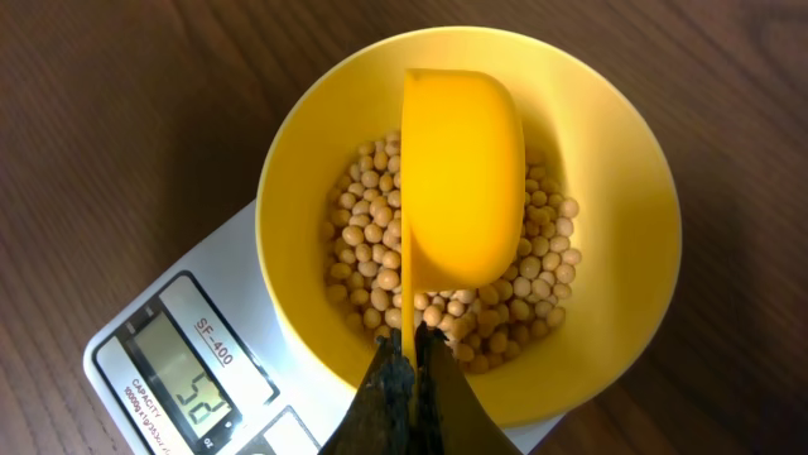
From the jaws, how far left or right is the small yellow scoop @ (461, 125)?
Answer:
right by 14 millimetres
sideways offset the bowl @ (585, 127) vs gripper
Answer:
right by 61 millimetres
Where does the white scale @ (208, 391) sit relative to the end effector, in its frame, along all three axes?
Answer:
left by 78 millimetres, down by 59 millimetres, forward by 50 millimetres
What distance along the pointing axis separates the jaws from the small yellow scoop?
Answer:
23 millimetres
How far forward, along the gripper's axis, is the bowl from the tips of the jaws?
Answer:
65 millimetres
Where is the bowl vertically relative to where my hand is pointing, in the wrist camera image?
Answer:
up by 45 millimetres
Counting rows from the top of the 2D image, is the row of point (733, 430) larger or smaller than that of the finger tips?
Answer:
larger
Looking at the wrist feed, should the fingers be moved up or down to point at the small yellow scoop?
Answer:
up
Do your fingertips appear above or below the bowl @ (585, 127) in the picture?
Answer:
below
